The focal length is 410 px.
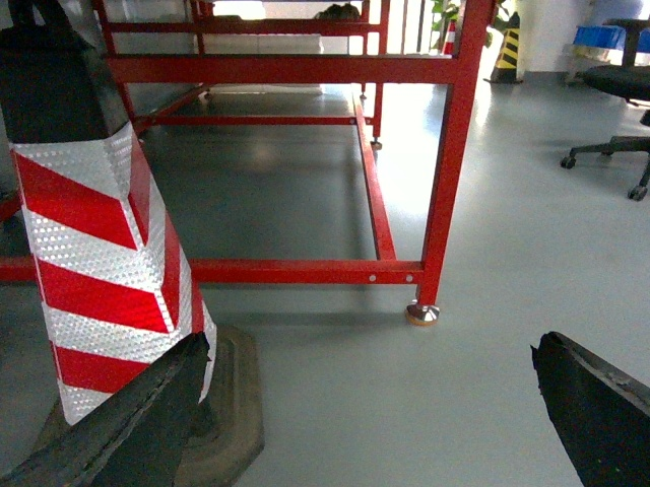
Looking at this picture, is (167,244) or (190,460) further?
(190,460)

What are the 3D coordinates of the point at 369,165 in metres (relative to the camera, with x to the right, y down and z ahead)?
(0.135, -0.312, 1.461)

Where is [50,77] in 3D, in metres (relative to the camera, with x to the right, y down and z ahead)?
(-0.274, -0.171, 0.396)

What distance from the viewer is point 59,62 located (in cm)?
39.2

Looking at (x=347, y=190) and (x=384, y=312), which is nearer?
(x=384, y=312)

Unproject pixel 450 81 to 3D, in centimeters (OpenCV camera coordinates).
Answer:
(19.2, -27.7, 65.6)

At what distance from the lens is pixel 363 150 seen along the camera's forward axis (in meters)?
1.646

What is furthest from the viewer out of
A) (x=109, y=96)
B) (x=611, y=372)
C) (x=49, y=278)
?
(x=49, y=278)

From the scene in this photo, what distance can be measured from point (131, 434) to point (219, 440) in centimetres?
67.0

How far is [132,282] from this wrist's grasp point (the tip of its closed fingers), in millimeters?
457

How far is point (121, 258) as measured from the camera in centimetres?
47.4

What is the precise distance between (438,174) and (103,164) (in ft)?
1.836

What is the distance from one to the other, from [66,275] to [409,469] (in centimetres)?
58.1

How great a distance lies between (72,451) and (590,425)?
94 millimetres

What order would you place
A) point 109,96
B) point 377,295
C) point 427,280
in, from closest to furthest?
point 109,96 → point 427,280 → point 377,295

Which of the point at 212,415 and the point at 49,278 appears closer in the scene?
the point at 49,278

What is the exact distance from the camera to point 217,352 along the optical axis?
82.1 centimetres

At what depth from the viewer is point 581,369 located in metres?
0.085

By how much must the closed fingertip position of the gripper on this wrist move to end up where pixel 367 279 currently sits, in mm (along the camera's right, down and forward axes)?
(69, 36, 794)

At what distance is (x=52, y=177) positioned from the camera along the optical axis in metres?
0.432

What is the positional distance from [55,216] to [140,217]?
89 mm

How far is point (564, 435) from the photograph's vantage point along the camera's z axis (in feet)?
0.295

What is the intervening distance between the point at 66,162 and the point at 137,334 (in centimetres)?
22.7

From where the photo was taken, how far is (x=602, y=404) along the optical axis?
7.9 cm

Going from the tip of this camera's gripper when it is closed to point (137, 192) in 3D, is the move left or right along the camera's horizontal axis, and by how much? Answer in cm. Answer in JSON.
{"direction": "left", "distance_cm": 24.2}

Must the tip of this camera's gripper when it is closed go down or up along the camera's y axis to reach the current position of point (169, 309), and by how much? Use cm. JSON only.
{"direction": "down", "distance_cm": 5.0}

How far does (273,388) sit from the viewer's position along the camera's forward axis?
0.790 metres
